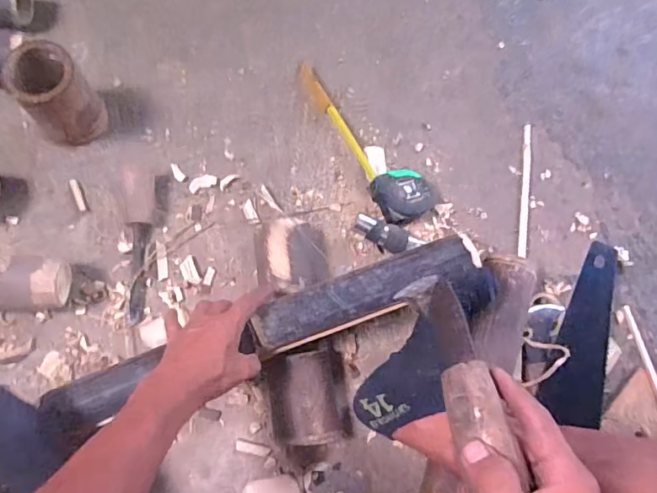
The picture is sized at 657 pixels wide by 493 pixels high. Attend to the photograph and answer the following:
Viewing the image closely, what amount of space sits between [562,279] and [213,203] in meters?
0.535

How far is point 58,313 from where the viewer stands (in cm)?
61.3

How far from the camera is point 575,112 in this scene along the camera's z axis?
0.847m

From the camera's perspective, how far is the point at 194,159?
27.85 inches

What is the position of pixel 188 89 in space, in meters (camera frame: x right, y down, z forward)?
(-0.217, -0.242, 0.748)

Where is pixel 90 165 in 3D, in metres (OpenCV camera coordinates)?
(-0.336, -0.115, 0.681)

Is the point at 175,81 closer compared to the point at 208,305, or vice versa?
the point at 208,305

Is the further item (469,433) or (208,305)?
(208,305)

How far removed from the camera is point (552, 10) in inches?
35.71

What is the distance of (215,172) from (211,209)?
0.057 meters

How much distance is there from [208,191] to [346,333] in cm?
28.2

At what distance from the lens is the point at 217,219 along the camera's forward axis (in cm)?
68.9

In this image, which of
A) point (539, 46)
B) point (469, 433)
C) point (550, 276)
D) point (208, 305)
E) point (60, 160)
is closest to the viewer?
point (469, 433)

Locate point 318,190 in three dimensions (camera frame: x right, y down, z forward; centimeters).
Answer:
(-1.6, -8.4, 72.7)

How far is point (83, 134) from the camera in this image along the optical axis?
65.2cm

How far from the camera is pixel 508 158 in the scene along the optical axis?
0.798 m

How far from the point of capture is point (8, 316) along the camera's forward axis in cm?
60.5

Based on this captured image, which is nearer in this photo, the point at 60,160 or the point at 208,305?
the point at 208,305

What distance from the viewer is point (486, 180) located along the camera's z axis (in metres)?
0.781

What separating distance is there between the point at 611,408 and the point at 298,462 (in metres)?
0.424

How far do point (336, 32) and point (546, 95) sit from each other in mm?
380

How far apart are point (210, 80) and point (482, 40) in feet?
1.598

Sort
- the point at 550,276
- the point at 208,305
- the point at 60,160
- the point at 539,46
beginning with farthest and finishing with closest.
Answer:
1. the point at 539,46
2. the point at 550,276
3. the point at 60,160
4. the point at 208,305
